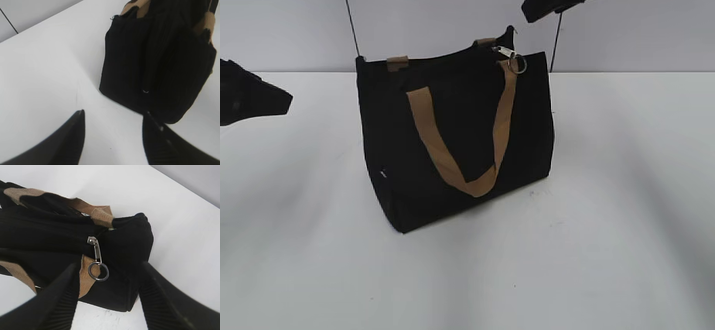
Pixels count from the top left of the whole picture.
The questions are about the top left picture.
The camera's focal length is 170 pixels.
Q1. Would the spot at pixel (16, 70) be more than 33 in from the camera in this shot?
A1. no

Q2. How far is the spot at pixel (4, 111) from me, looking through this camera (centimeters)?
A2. Close to 32.6 cm.

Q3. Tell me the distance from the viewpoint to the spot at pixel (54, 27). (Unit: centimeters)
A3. Estimated at 43.1 cm.

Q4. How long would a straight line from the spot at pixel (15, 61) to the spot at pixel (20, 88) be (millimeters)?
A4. I'd say 73 mm.

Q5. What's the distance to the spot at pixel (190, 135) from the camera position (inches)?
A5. That's 11.4 in.

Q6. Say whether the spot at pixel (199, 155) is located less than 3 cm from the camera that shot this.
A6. no

